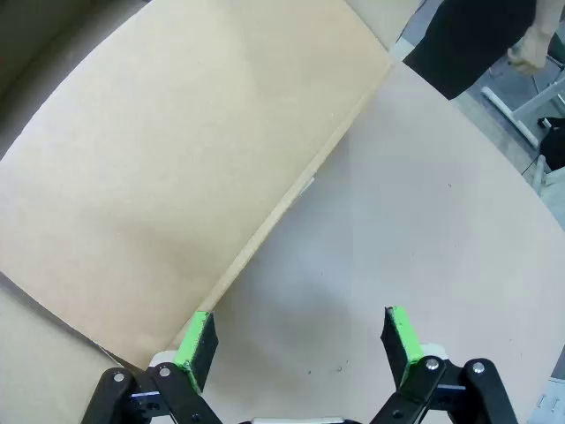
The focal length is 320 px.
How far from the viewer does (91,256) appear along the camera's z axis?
0.397ft

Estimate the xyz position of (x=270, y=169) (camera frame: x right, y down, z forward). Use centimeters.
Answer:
(-0.6, -2.5, 15.5)

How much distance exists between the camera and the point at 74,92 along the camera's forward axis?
110 mm

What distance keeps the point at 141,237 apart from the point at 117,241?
0.01 meters

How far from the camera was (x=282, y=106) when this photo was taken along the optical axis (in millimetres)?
153

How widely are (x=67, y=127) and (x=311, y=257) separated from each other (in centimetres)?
20.7

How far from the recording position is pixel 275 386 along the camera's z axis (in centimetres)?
24.4

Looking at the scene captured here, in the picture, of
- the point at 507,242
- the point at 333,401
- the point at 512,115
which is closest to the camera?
the point at 333,401

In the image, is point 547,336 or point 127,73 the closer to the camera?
point 127,73

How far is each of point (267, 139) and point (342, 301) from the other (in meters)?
0.17

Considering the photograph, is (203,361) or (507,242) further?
(507,242)

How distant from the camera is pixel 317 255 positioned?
26.7 centimetres

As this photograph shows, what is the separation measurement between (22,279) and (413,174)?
1.033ft

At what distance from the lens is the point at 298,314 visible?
25.7 cm

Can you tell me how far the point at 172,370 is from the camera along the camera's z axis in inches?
3.63

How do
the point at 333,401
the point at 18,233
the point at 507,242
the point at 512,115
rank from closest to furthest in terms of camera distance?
the point at 18,233 → the point at 333,401 → the point at 507,242 → the point at 512,115

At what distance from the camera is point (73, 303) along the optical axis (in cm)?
11.9

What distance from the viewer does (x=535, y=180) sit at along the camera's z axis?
1337 millimetres

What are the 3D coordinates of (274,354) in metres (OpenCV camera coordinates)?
(-0.008, 0.112, 0.249)

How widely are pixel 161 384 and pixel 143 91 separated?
0.12 m

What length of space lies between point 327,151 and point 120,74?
11.2 centimetres

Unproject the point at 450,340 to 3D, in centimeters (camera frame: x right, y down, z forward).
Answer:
(16.6, 11.9, 27.0)
